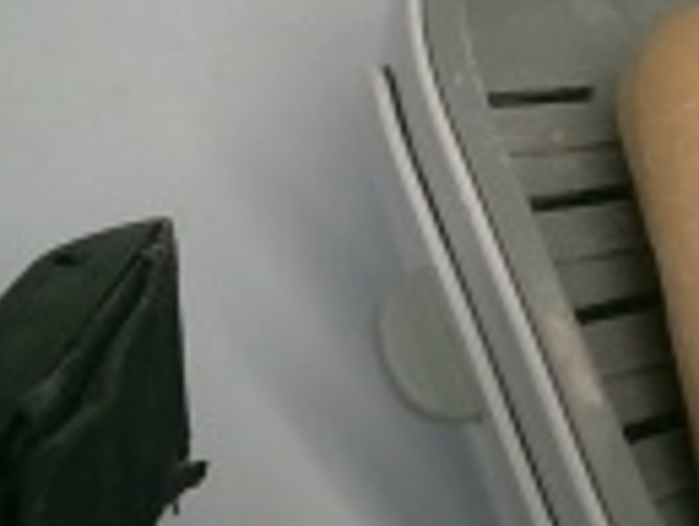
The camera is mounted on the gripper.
Distance from the small oval soap dish located at (517,371) to the spot at (300,203)?
0.06 m
What is the direct line distance between the spot at (306,111) and the spot at (533,311)?
0.07 m
depth of the spot at (533,311)
0.16 m
Next: the small oval soap dish located at (517,371) or the spot at (371,479), which is closer to the camera?
The small oval soap dish located at (517,371)
What's the depth to the spot at (262,51)?
0.21 m
I need the actual distance from the spot at (257,187) to the spot at (371,479), not the on-screen one.
0.05 m
Estimate the distance between the camera and the spot at (300,203).
0.20 m
